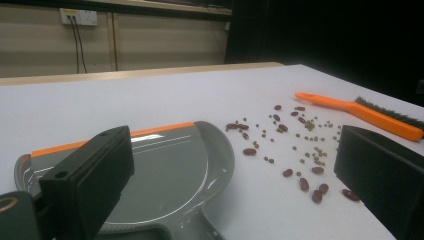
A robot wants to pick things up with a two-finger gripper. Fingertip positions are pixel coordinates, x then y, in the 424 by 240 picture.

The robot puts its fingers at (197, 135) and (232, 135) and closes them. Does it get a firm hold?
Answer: Yes

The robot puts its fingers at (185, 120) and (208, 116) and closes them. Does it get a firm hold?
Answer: No

